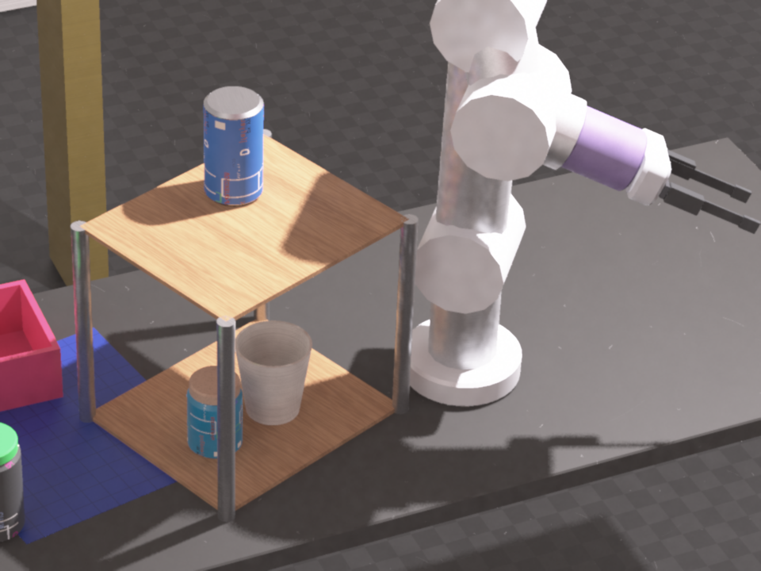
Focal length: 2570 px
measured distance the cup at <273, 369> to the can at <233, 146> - 0.9 ft.
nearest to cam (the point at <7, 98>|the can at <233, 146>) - The can at <233, 146>.
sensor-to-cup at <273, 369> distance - 9.6 ft.
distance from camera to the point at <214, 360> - 10.1 ft.
